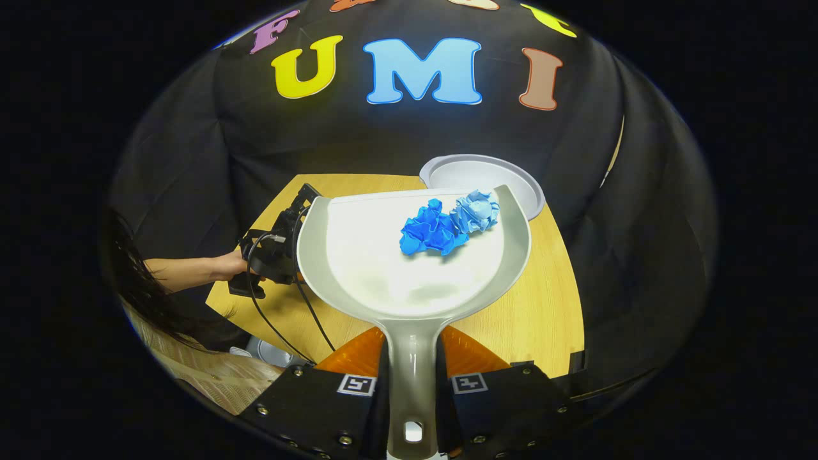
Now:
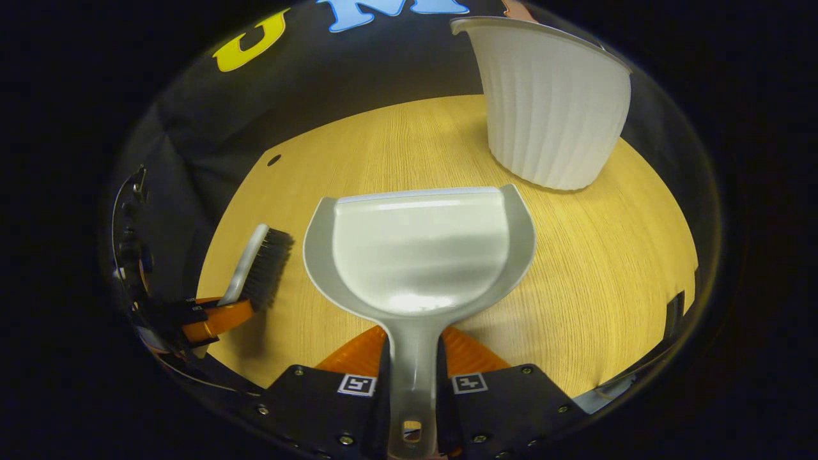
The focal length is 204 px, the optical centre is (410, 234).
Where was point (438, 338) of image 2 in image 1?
on the gripper
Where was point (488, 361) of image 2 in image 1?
on the gripper
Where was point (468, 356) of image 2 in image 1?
on the gripper
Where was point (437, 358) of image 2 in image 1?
on the gripper
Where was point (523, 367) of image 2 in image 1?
on the gripper
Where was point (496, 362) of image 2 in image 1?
on the gripper
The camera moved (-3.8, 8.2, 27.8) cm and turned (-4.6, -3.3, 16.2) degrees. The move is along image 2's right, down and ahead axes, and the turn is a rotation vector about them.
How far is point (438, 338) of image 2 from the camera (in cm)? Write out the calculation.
Same point in image 1: it moves with the camera, so can't triangulate
Depth by eye ~ 10.9 cm
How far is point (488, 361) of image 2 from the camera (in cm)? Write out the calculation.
Same point in image 1: it moves with the camera, so can't triangulate
Depth by eye ~ 8.3 cm
